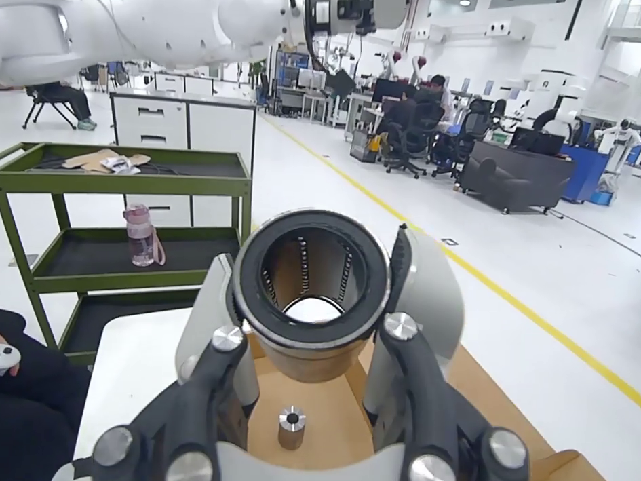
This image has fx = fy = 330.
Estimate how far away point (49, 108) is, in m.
4.096
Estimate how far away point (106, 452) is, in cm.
6.5
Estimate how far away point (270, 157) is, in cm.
392.0
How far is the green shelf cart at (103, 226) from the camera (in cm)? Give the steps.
Actual span ≈ 75.8 cm
Endpoints: (20, 270), (240, 157)
Apparent span = √((240 - 20)² + (270 - 157)²) = 247 px
Depth = focal length · actual span / apparent span = 330 · 75.8 / 247 = 101.3 cm
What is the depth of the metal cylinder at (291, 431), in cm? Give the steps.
Actual span ≈ 6.2 cm
Endpoints: (290, 449), (293, 406)
Apparent span = √((293 - 290)² + (449 - 406)²) = 43 px
Depth = focal length · actual span / apparent span = 330 · 6.2 / 43 = 47.6 cm
